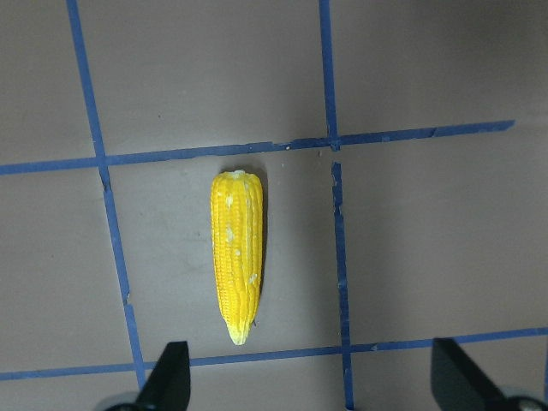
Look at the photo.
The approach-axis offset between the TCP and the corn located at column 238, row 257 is 23 cm.
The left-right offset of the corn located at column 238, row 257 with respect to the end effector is 5 cm to the left.
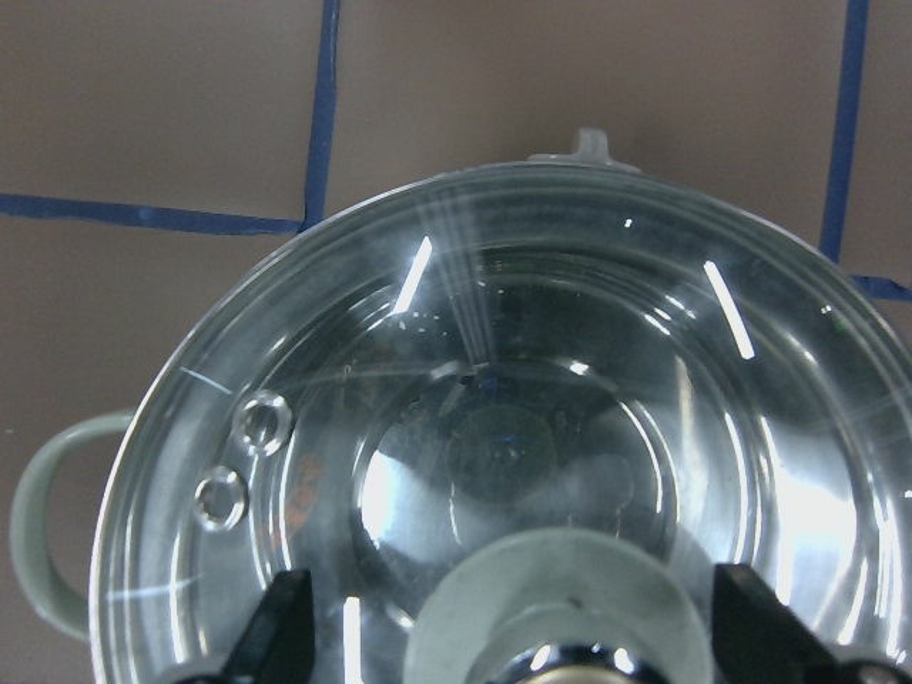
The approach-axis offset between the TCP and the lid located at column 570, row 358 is 11 cm.
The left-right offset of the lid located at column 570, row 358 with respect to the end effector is 3 cm to the right.
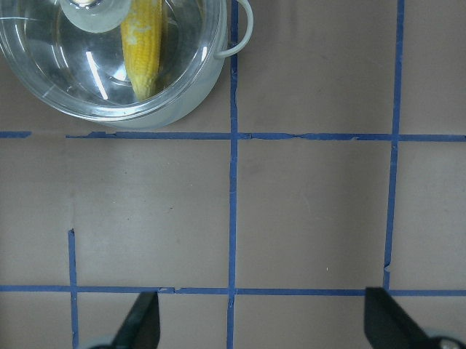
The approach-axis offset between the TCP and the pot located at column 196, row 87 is 24 cm.
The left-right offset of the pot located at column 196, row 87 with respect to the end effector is 6 cm to the left.
